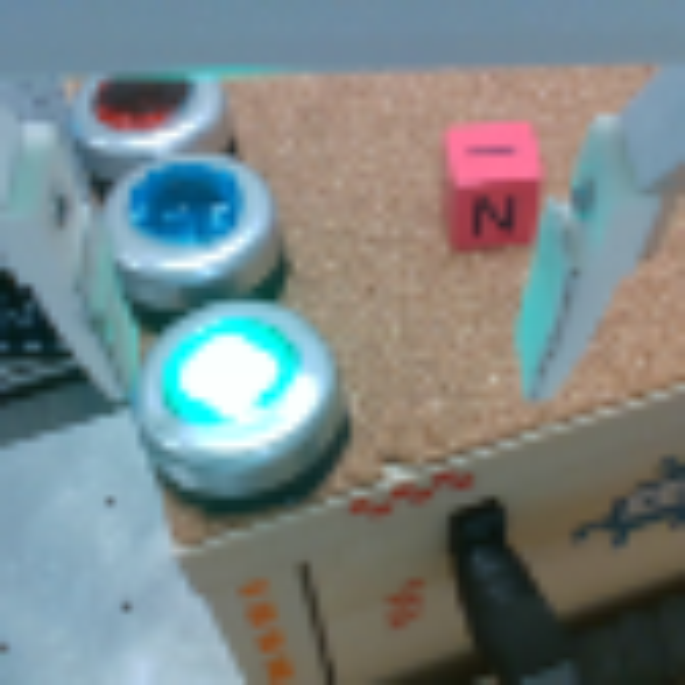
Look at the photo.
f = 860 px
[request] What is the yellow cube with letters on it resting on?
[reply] The cube is actually pinkish red, and it's resting on a cork-like surface.
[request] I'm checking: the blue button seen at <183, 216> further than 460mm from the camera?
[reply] No
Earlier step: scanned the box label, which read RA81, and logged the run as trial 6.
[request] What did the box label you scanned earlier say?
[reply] The box label read RA81.
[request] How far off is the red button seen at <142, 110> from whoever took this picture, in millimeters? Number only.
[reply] 360
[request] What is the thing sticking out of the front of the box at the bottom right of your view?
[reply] A black cable or plug
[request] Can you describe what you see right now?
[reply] I see a row of three round silver push buttons and a lettered cube on a cork-topped box, with my gripper's fingers on either side and a black cable at the front of the box.
